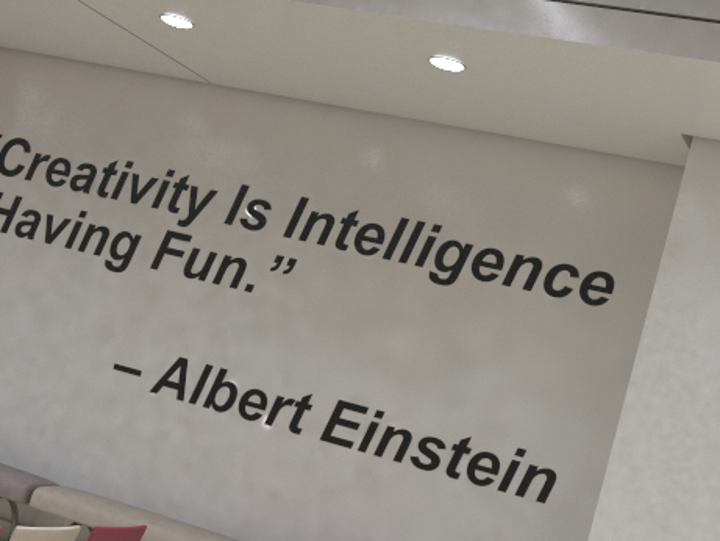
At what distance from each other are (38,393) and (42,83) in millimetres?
2305

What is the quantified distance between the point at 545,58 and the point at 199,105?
144 inches

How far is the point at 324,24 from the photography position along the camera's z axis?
7276 millimetres

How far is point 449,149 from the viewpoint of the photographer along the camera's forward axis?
9.12 m

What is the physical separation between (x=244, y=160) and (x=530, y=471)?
294cm

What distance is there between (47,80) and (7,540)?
3.39m

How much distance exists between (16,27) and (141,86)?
3.21ft

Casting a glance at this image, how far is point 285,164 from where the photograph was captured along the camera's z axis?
9.53 meters

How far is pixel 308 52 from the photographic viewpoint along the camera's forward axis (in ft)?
26.3

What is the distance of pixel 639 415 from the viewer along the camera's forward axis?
7546 mm

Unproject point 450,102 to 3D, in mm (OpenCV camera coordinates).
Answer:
(538, -994, 8377)

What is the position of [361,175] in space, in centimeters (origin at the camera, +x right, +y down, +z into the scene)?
(1, -62, 932)

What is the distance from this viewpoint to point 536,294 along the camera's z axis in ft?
28.7

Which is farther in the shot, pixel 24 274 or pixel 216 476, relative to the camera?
pixel 24 274

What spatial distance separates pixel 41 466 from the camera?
9.86 meters

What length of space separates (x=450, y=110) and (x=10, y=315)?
3731 mm

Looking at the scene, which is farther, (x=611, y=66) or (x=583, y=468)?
(x=583, y=468)

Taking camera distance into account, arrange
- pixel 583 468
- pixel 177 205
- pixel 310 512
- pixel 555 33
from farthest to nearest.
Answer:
pixel 177 205, pixel 310 512, pixel 583 468, pixel 555 33

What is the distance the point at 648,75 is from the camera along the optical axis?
666cm

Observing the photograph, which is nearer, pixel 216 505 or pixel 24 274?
pixel 216 505

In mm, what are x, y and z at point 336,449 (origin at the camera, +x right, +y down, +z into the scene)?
(-154, 1178, 9063)

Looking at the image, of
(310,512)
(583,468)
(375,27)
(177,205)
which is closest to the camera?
(375,27)

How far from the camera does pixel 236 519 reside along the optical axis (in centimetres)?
924
